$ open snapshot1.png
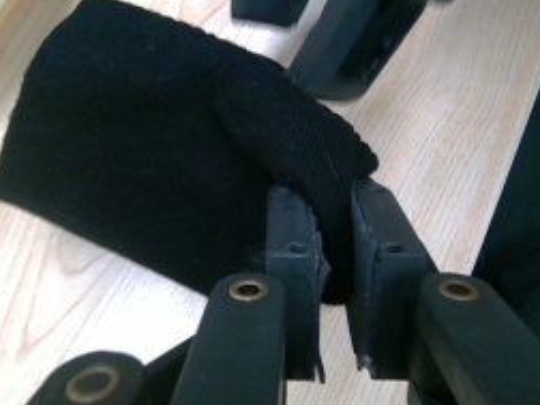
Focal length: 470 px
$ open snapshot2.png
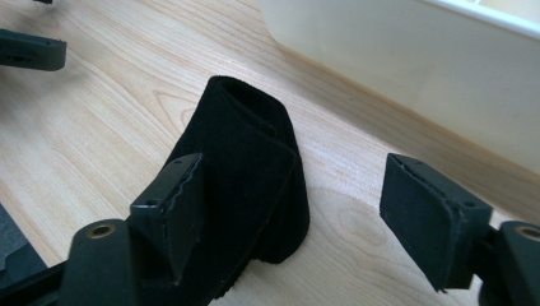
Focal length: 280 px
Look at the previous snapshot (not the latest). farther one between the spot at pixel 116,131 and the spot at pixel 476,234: spot at pixel 476,234
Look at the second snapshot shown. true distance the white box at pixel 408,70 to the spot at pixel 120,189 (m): 0.176
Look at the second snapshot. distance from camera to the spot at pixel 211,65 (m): 0.194
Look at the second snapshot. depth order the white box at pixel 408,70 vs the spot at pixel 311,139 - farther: spot at pixel 311,139
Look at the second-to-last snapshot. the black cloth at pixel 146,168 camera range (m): 0.096
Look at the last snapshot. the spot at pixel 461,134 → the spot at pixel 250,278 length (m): 0.129
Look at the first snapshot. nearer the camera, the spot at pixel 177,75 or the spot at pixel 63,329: spot at pixel 177,75
